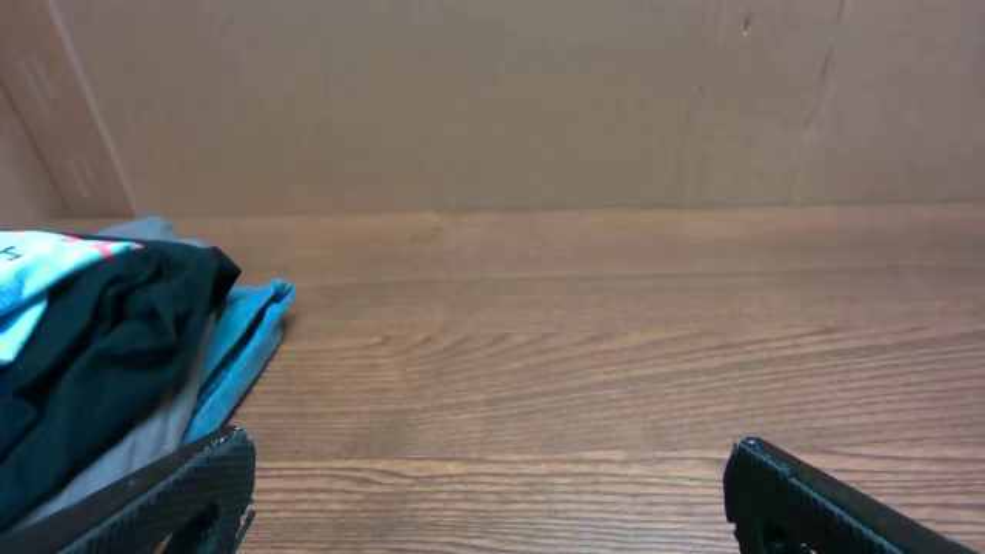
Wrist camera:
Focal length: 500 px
Q1. Suppose two copies of the black garment at (108, 353) slid sideways at the same speed in opposite directions. Which way, left or right, is the one that exits the photo last going?
A1. right

Q2. Compared with the left side of the image, does the right side show less or more of the black garment at (108, 353)?
A2. less

